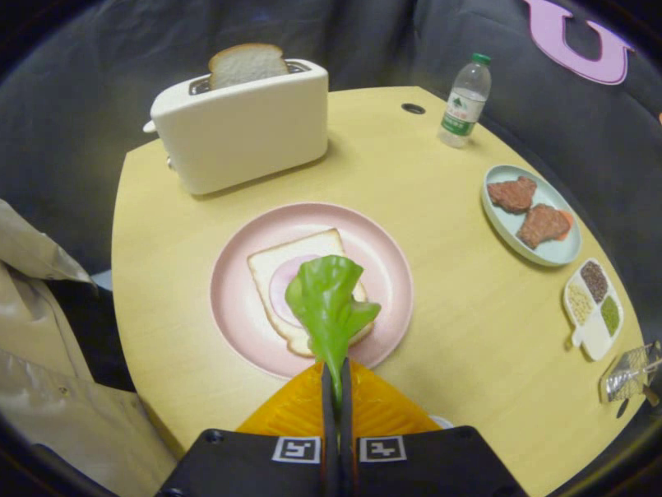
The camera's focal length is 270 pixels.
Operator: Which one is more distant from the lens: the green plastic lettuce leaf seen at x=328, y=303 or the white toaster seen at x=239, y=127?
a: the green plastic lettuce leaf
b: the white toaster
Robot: b
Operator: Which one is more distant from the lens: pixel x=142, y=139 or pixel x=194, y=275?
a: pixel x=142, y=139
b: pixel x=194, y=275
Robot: a
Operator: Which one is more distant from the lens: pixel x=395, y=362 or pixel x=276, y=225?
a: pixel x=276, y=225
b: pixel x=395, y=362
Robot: a
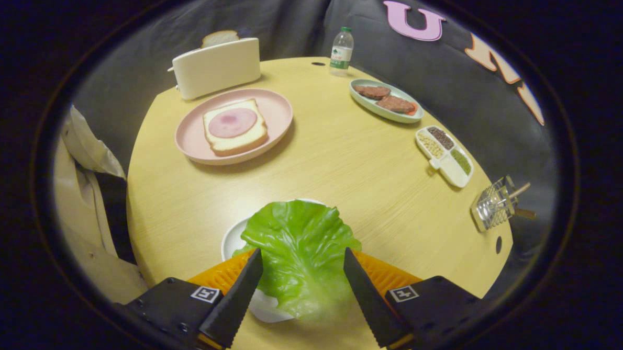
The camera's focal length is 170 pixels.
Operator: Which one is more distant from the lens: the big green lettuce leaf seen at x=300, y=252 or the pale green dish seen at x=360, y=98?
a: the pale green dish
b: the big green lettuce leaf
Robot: a
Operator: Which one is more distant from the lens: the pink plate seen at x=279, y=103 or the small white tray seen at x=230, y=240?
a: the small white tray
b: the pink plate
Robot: b
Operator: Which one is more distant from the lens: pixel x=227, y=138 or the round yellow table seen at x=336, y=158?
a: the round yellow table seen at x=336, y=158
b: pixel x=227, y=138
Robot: a
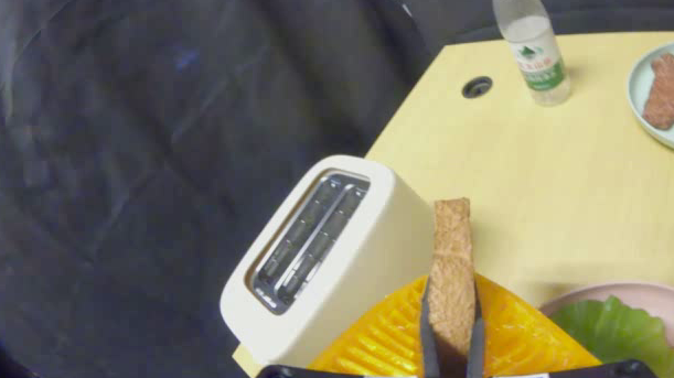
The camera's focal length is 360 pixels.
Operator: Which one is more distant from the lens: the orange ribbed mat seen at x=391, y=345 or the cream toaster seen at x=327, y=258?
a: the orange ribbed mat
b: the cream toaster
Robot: b
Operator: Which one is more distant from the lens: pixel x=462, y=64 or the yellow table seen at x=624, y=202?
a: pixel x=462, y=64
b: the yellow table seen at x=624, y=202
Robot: a
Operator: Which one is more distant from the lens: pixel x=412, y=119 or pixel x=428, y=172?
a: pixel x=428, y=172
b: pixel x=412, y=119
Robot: b
